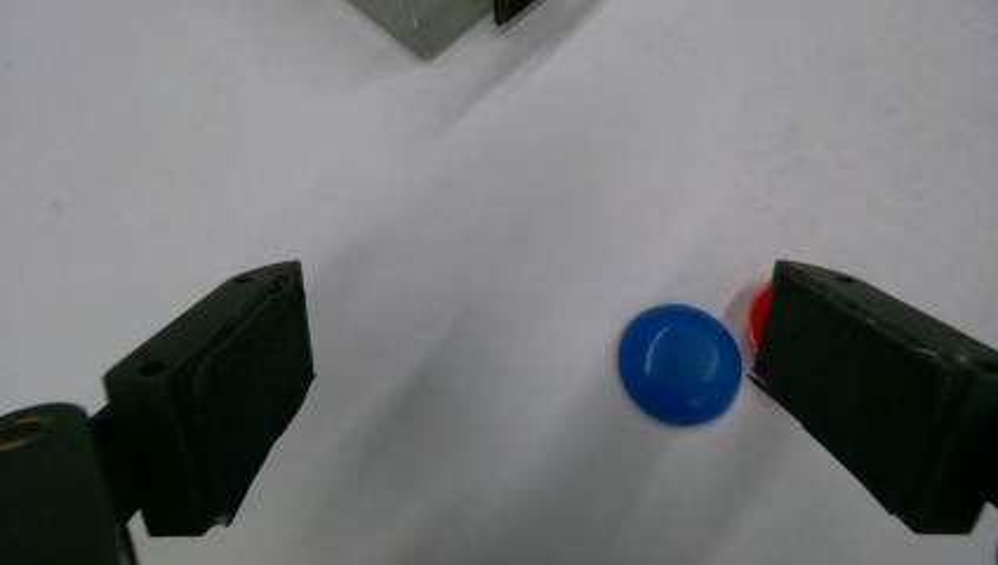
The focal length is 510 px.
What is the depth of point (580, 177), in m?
0.141
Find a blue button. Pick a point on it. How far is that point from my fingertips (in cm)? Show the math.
Where the fingertips would meet: pixel (542, 316), depth ≈ 11.4 cm
Blue button: pixel (681, 363), depth ≈ 11.8 cm
Ahead = object depth − fingertip depth = 11.8 − 11.4 = 0.4 cm
Right of the fingertips ≈ 3.3 cm
Down from the fingertips ≈ 1.1 cm
Straight-line distance = √(ahead² + right² + down²) = √(0.4² + 3.3² + 1.1²) = 3.5 cm
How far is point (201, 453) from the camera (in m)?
0.061
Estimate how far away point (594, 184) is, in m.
0.140
